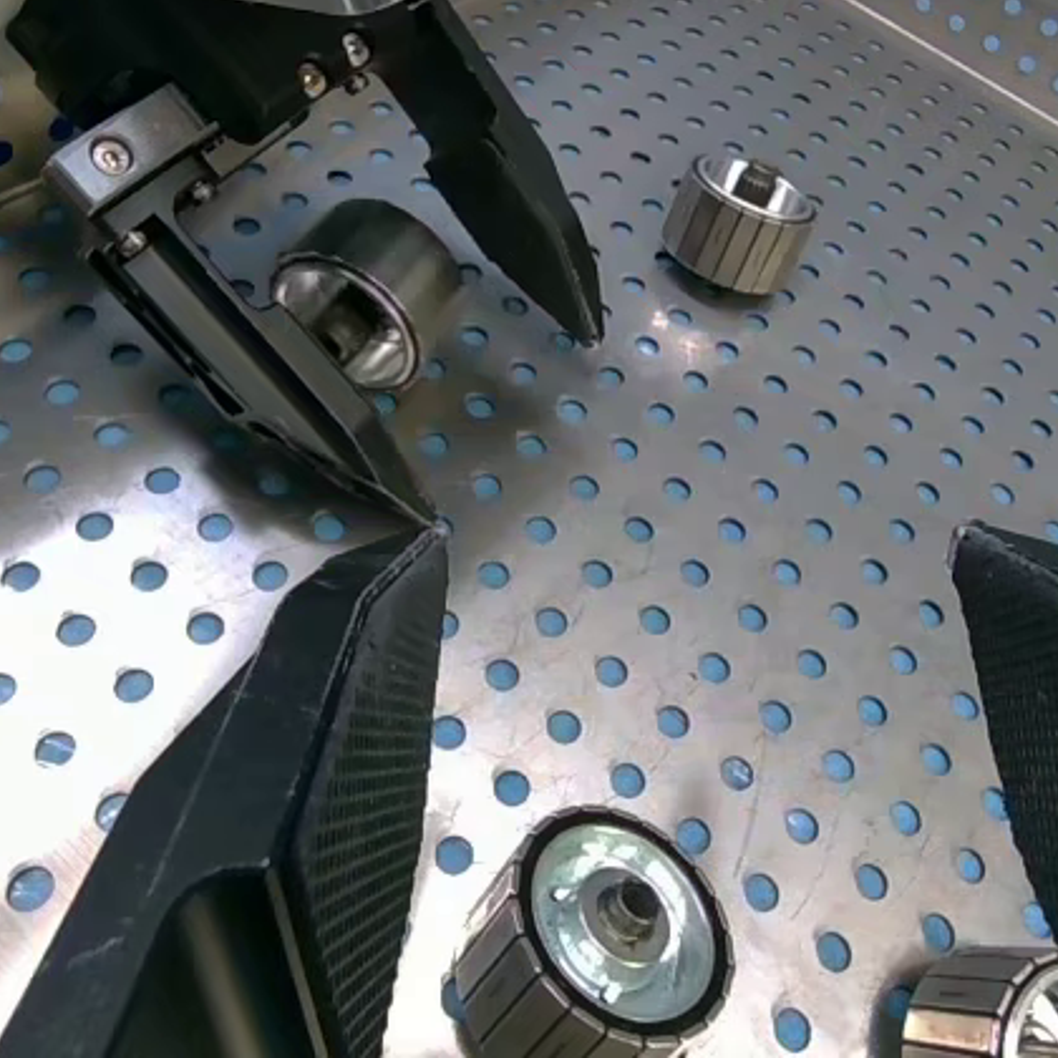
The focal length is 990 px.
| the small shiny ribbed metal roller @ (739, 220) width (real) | 0.034m |
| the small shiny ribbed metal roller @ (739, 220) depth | 0.237m |
